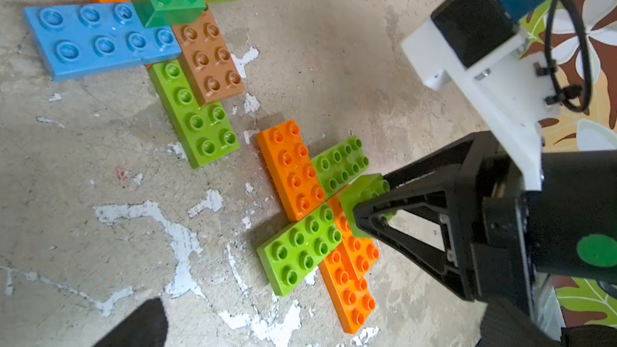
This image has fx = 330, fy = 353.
Is the lime brick at (201, 123) within a radius of 6.7 cm around the gripper fingertips? Nope.
